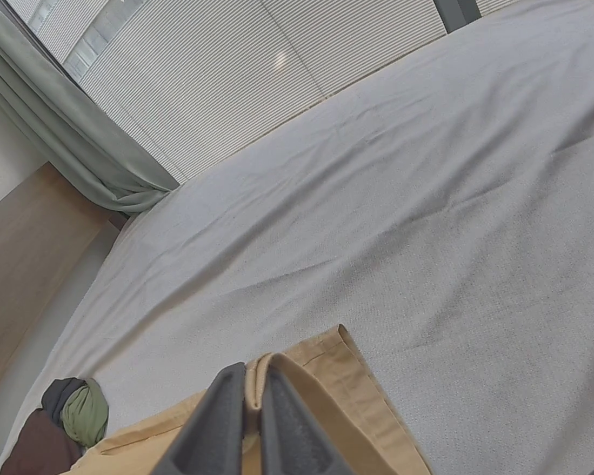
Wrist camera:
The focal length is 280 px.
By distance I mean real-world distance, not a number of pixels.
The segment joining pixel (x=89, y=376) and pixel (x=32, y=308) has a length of 0.524 m.
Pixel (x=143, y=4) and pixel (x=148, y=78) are 0.283 m apart.
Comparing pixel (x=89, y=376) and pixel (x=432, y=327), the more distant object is pixel (x=89, y=376).
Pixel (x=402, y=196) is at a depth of 0.380 m.
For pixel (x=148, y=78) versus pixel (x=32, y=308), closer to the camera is pixel (x=32, y=308).
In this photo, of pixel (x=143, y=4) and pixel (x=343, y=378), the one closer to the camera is pixel (x=343, y=378).
